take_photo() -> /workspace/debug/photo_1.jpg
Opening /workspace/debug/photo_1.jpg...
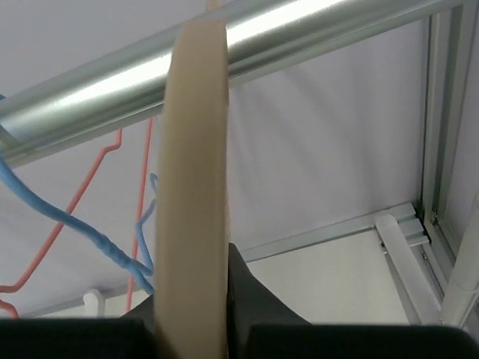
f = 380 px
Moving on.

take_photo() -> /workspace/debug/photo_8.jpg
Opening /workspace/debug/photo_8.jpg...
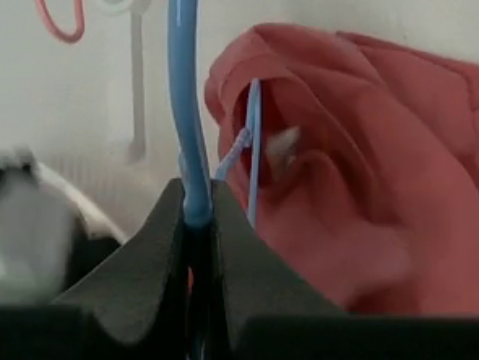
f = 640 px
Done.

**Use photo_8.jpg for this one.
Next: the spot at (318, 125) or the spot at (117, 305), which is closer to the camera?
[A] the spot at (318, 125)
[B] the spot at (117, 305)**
B

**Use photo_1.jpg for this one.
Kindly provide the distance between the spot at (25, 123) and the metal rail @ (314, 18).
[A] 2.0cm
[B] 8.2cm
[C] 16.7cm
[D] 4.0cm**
B

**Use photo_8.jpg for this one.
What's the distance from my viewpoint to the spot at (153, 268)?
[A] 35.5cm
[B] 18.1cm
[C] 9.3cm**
C

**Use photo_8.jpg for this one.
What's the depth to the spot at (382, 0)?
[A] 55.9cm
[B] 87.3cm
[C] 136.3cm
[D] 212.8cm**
A

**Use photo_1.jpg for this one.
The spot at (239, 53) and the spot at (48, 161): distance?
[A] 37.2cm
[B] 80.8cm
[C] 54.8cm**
A

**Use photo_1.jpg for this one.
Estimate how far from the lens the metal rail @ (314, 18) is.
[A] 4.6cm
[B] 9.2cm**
B

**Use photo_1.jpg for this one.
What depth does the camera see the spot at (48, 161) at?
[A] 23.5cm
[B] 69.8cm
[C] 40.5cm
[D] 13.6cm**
C

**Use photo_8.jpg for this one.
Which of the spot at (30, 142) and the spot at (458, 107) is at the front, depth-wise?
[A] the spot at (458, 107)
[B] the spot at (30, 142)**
A

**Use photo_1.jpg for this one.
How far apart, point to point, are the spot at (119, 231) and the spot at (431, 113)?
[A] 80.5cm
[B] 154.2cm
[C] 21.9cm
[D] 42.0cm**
D

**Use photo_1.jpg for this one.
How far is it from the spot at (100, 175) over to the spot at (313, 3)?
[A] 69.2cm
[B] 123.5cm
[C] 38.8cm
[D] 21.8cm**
C

